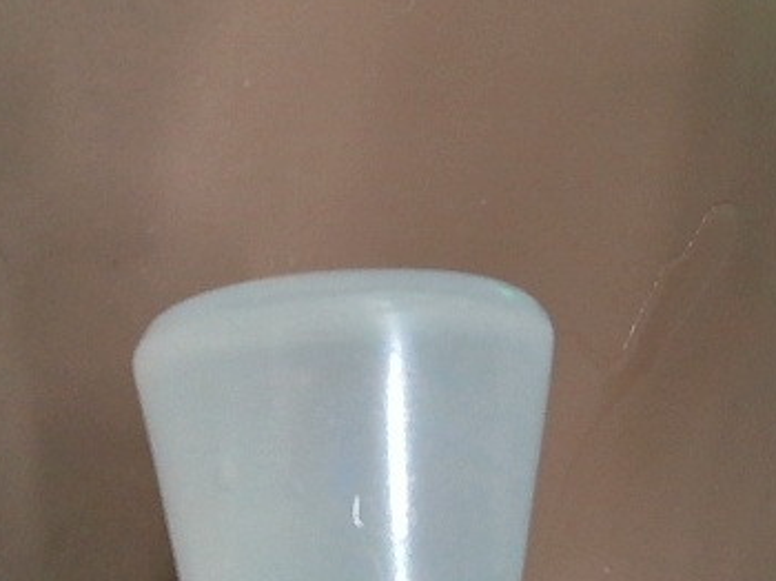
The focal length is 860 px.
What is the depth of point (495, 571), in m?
0.123
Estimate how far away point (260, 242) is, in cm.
28.7
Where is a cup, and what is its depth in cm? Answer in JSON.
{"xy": [342, 420], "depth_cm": 11.0}
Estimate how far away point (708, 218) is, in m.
0.486
